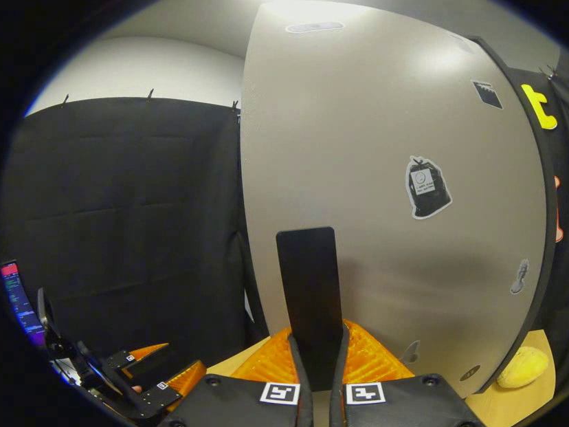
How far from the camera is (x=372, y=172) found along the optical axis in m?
0.130

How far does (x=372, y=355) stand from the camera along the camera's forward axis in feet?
0.266

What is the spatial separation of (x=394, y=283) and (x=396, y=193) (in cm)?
6.5

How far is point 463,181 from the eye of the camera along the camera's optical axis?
109 mm

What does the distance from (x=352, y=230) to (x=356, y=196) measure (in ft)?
0.080

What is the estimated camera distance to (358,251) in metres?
0.133

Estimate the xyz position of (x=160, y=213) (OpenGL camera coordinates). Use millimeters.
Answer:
(-402, 15, -655)

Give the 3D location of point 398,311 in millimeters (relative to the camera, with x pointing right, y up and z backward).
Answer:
(75, -72, -122)

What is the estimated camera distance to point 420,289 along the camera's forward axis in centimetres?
11.8

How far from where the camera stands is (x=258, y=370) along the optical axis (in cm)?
7.4

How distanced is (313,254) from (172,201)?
0.691 metres

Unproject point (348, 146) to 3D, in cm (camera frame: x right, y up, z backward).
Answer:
(3.9, 4.9, -13.5)

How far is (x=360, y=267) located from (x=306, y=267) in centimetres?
4.3

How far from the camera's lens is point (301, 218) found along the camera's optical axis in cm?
14.0

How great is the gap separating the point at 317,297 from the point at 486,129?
169mm

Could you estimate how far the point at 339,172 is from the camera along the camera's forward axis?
136 mm

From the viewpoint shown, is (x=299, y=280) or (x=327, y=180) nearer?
(x=299, y=280)

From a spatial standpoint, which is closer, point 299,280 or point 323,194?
point 299,280

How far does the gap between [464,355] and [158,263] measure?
30.17 inches

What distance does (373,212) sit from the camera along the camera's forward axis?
13.1 centimetres
